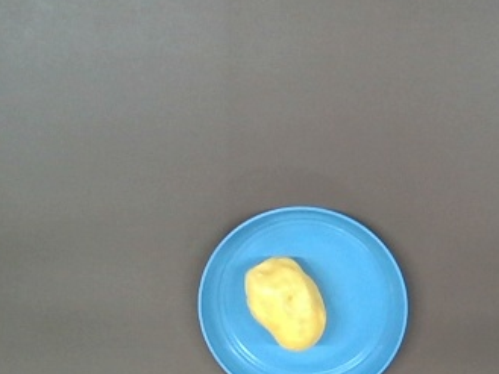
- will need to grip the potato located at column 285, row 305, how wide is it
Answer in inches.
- 2 inches.
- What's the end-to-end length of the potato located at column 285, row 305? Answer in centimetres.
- 9 centimetres.
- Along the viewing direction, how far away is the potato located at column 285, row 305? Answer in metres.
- 0.52 metres.
